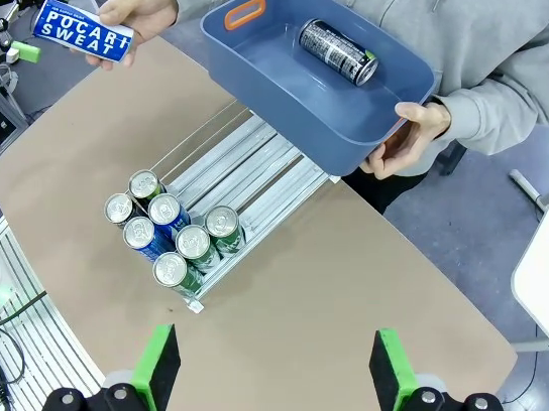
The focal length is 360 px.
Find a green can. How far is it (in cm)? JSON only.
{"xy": [225, 231], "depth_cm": 53.1}
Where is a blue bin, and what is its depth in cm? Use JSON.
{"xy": [286, 92], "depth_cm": 38.9}
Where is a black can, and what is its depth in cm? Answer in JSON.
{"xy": [348, 58], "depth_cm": 44.7}
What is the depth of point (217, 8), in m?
0.412
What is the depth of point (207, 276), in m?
0.645
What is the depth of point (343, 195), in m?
0.693
